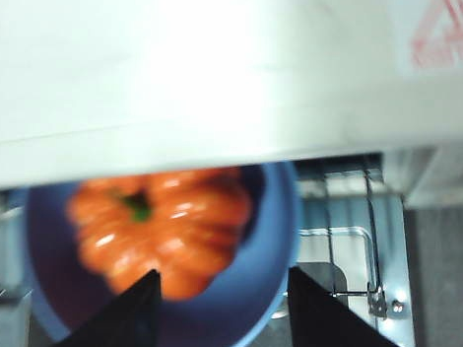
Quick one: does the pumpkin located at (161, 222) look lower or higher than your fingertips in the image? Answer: higher
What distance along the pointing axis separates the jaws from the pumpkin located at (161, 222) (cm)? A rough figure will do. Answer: 6
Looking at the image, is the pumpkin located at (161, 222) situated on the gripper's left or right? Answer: left
